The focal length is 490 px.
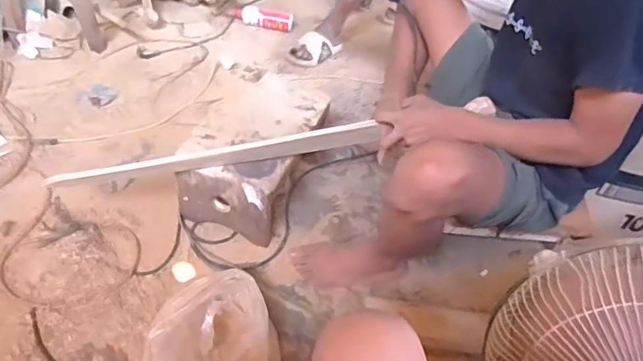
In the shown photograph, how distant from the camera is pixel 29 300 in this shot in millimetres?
973

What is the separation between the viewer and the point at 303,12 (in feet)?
7.45

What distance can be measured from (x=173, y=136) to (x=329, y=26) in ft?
2.32

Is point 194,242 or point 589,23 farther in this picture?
point 194,242

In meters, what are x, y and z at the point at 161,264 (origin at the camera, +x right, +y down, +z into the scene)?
(-0.343, 0.180, 1.056)

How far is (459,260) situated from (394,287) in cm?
18.6

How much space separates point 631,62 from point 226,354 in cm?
81.3

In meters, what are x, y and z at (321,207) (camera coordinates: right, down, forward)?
(-0.001, 0.069, 1.242)

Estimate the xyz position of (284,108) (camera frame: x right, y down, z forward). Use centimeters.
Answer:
(-8.9, -17.2, 117.8)

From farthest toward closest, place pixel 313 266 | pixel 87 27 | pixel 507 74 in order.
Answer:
pixel 87 27 → pixel 313 266 → pixel 507 74

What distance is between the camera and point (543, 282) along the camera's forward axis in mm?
515

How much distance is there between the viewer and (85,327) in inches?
37.25

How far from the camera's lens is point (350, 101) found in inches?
62.76

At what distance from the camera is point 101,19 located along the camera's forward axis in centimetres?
159.8

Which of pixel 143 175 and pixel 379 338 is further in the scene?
pixel 143 175

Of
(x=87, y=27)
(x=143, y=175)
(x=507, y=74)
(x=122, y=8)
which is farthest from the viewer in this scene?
(x=122, y=8)

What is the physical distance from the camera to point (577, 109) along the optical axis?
79.6cm

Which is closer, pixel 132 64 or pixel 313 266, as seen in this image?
pixel 313 266

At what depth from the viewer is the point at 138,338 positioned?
94.3 cm

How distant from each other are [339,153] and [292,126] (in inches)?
10.70

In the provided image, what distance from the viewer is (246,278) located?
3.126 ft

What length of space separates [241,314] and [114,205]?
0.44 meters

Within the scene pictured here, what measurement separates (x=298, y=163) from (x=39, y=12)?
3.520ft
